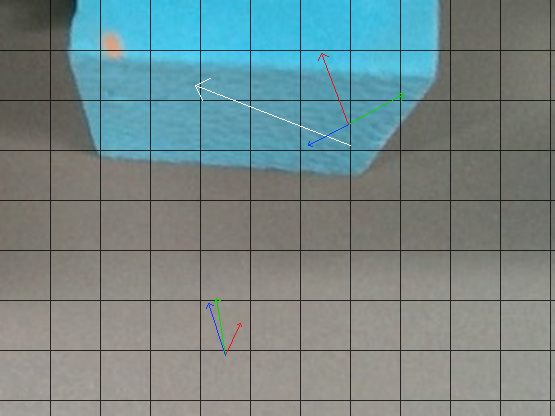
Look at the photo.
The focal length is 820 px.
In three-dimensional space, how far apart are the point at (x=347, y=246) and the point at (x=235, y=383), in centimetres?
3.9
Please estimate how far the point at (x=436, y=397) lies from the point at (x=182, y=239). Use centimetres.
6.3
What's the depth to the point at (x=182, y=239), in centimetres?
18.1
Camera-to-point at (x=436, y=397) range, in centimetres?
17.9
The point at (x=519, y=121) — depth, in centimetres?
19.5
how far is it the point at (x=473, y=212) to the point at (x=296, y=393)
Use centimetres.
5.6
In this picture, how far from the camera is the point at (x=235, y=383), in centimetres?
17.5
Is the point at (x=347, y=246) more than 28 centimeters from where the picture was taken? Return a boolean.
false
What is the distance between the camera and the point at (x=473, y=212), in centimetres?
18.9
